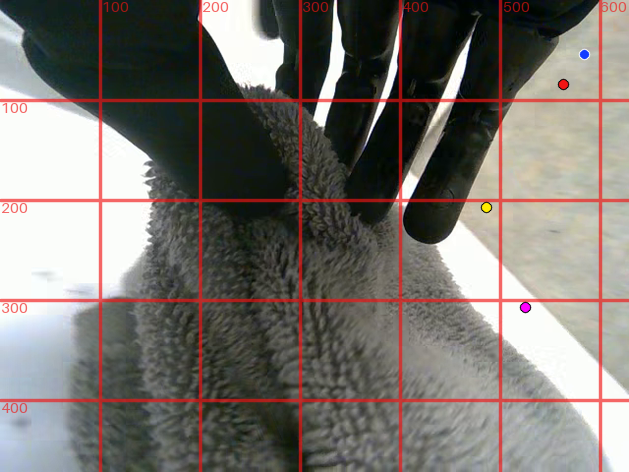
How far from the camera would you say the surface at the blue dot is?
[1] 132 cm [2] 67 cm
[2]
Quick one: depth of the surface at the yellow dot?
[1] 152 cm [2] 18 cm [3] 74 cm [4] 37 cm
[3]
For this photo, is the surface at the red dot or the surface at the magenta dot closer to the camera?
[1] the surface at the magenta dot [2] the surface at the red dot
[1]
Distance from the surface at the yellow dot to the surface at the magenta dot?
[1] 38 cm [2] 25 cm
[2]
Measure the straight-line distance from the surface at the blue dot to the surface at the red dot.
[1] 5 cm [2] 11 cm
[1]
